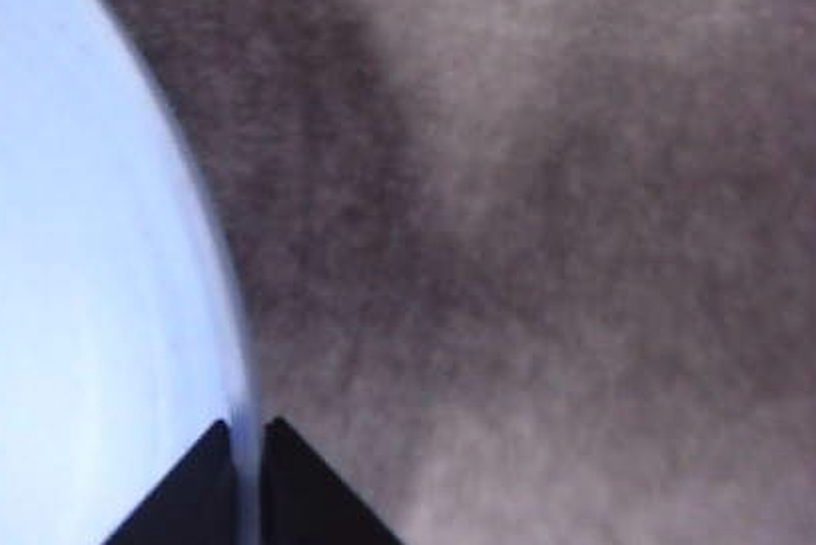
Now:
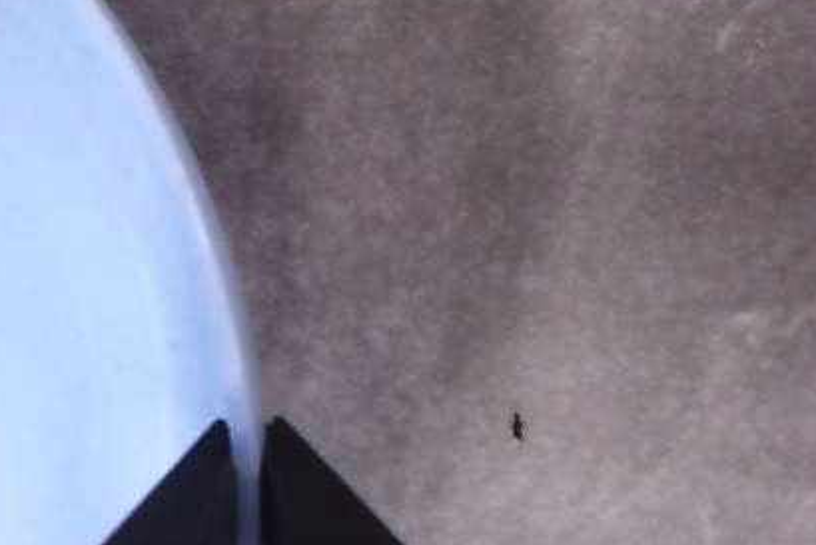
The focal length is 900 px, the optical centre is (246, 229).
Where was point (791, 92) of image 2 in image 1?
out of view
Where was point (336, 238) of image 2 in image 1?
[593, 380]
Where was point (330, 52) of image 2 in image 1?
[632, 64]
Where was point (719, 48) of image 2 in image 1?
out of view
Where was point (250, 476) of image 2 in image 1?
on the gripper
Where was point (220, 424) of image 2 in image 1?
on the gripper
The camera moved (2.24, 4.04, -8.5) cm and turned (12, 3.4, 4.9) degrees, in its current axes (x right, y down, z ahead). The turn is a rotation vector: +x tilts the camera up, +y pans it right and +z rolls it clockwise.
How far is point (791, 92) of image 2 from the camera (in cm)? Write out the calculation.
Match in image 1: out of view, so can't triangulate
Depth by eye ≈ 17.3 cm
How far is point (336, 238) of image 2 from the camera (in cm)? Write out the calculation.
Match in image 1: (593, 380)
Lens distortion: small
Corrected for the turn = (593, 380) rotated by (-12, -3.4, -4.9) degrees = (570, 548)
Disparity in y = 548 - 238 = 310 px
Pixels from centre = 548 - 229 = 319 px
Depth = (focal length · move down - pixels from centre · move ahead) / disparity = (900 · 4.04 - 319 · (-8.5)) / 310 = (3636 - (-2711.5)) / 310 = 6347.5 / 310 = 20.5 cm
